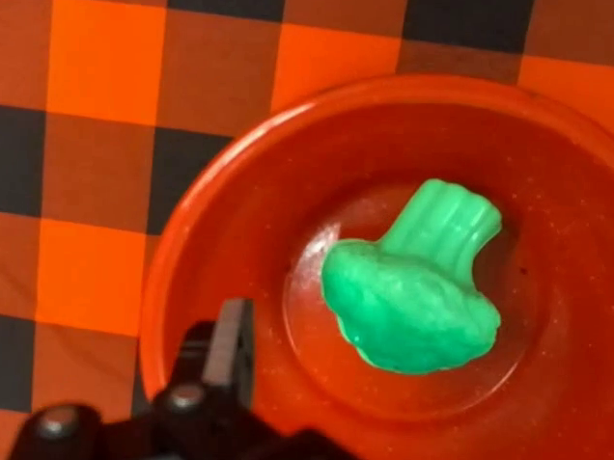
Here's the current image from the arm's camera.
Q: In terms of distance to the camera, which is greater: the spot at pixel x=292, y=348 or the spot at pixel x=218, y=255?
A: The spot at pixel x=292, y=348.
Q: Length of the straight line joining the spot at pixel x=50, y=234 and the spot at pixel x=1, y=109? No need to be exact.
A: About 5 centimeters.
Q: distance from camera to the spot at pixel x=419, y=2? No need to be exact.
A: About 23 centimeters.
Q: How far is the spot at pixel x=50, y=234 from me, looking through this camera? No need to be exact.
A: About 27 centimeters.
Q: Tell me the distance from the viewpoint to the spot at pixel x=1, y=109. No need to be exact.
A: About 26 centimeters.
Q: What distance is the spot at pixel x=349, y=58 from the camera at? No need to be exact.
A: About 24 centimeters.
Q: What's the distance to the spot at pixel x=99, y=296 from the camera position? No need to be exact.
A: About 27 centimeters.
